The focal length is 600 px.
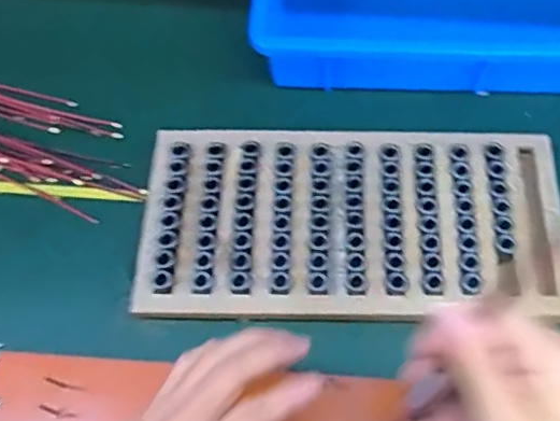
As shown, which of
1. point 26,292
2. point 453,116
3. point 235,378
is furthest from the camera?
point 453,116

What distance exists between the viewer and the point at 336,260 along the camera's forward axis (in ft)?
1.615

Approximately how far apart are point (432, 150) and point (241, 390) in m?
0.278

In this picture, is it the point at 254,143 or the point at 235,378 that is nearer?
the point at 235,378

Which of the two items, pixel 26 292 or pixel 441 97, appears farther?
pixel 441 97

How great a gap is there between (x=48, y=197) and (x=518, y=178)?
41.5 centimetres

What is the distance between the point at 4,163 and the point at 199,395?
0.325 m

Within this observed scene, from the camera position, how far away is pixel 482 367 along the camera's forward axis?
11.34 inches

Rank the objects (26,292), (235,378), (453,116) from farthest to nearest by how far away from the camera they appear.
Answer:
(453,116)
(26,292)
(235,378)

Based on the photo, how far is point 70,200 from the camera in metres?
0.561

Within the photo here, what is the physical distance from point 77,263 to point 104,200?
6.0 cm

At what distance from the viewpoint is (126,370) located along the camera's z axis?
484 millimetres

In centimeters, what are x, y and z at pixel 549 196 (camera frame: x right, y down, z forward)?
(24.0, -1.3, 51.0)

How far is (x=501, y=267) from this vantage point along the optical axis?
0.488 meters

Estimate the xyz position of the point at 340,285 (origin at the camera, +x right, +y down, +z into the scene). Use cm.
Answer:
(5.0, 6.1, 48.4)

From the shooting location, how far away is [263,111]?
2.067 ft

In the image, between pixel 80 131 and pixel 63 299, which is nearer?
pixel 63 299

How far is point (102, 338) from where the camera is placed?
0.499 meters

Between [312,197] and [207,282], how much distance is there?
11.3cm

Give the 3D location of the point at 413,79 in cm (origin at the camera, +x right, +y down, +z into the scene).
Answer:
(12.9, -12.4, 56.6)

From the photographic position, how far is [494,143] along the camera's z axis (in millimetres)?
528

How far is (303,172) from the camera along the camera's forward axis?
1.737 feet

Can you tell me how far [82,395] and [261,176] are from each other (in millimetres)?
224
